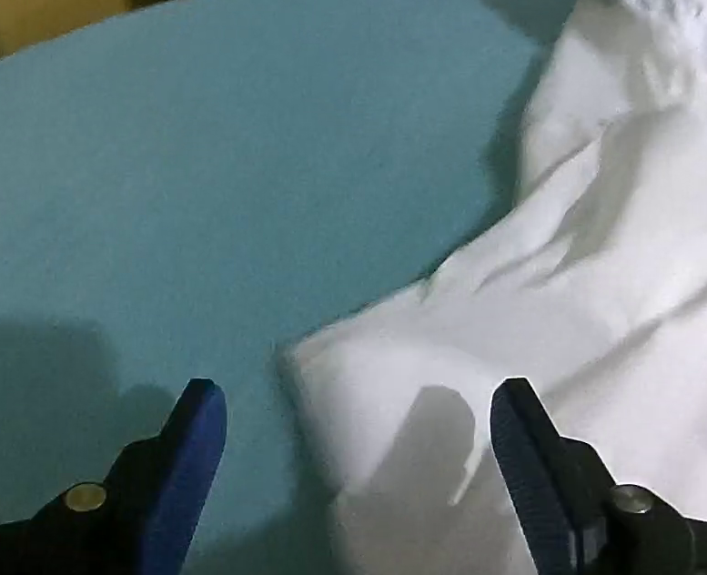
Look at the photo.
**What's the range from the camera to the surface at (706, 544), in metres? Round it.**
0.07m

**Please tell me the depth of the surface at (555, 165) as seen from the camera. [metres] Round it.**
0.17m

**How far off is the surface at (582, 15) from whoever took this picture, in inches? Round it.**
9in

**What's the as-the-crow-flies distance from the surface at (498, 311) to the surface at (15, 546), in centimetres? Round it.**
12cm

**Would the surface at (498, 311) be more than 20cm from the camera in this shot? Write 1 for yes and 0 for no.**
0

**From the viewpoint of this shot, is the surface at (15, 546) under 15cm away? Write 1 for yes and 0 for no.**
1

